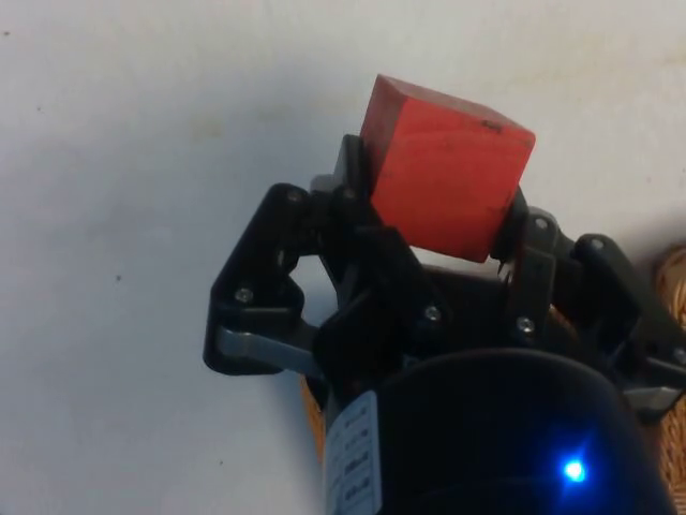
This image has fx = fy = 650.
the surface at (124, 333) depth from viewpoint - 44.5 cm.
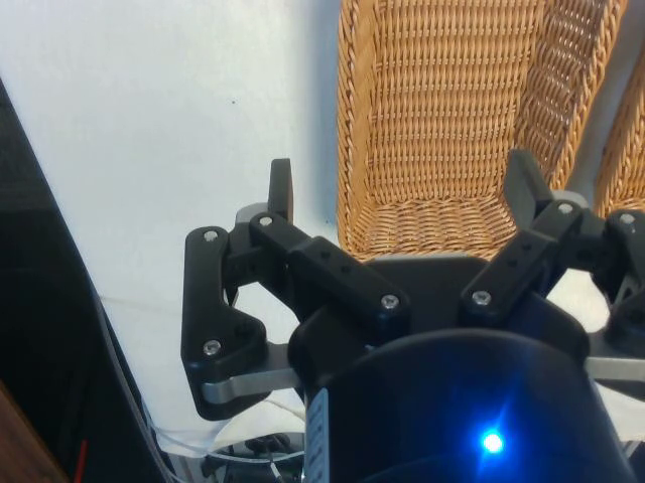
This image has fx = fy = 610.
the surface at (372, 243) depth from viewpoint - 59.3 cm.
